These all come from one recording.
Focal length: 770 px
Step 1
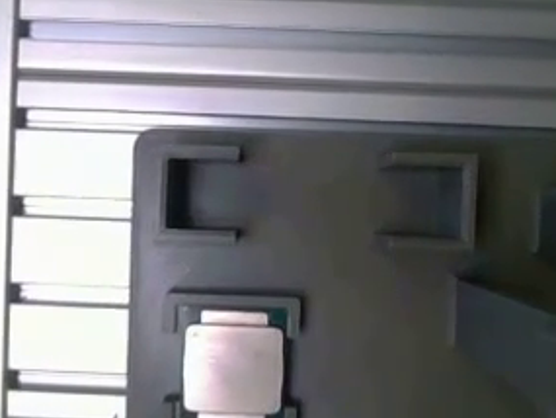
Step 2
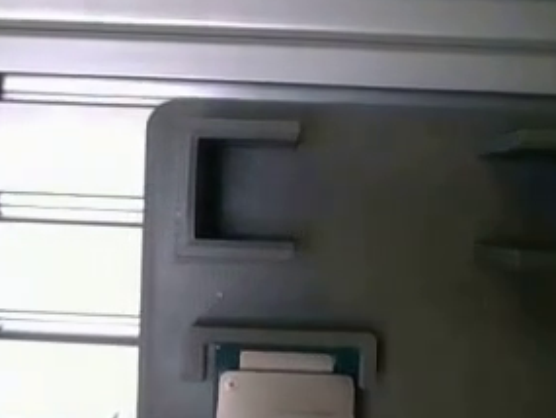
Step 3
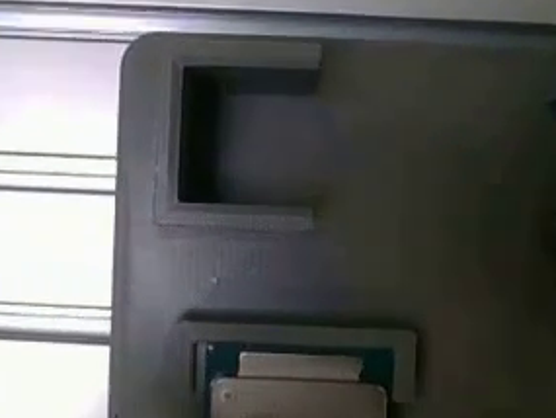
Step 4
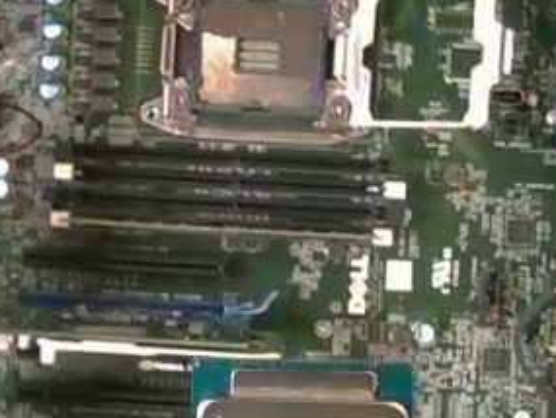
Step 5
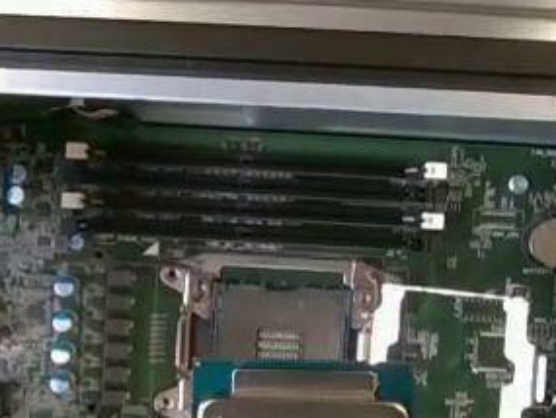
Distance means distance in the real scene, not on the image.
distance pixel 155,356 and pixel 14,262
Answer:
That's roughly 7.3 cm.
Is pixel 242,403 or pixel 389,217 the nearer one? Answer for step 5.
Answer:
Pixel 242,403 is nearer.
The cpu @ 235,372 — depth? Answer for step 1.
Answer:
Estimated at 32.5 cm.
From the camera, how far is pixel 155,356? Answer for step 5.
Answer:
Its depth is about 32.9 cm.
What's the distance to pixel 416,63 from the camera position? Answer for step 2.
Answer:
About 25.7 cm from the camera.
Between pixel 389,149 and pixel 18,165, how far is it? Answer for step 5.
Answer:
About 15.9 cm.
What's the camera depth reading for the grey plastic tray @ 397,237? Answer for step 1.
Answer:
31.3 cm from the camera.
